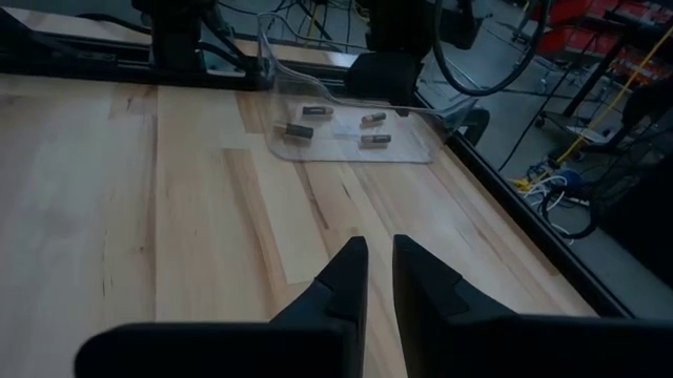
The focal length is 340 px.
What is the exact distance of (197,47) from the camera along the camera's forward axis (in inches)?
16.91

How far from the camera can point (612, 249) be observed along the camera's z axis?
1898 millimetres

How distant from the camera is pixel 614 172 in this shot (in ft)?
7.095

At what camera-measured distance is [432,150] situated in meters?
0.452

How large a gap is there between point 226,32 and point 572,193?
2.252 metres

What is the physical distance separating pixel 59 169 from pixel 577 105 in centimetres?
357.1

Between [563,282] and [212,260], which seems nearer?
[212,260]

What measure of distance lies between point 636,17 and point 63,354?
127.92 inches

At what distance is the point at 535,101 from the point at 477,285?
3.654 meters

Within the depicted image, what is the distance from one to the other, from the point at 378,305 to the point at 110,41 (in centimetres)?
45.2

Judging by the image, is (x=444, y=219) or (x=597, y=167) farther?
(x=597, y=167)

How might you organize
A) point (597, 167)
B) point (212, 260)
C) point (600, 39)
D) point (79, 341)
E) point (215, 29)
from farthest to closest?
1. point (600, 39)
2. point (597, 167)
3. point (215, 29)
4. point (212, 260)
5. point (79, 341)

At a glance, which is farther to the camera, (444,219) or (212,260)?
(444,219)

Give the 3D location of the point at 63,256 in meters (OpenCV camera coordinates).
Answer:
(-0.192, 0.046, 0.238)

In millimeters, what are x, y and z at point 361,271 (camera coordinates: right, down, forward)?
(5, 19, 79)

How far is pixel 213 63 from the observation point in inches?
18.05

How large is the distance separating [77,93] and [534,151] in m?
2.747

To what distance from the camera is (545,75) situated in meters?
3.666

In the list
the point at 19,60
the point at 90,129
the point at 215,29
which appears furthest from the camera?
the point at 215,29

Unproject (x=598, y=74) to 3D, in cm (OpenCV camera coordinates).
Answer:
(209.1, -93.7, 273.2)

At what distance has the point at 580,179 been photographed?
7.220 ft

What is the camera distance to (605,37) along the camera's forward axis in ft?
10.136

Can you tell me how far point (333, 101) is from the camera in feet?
1.125
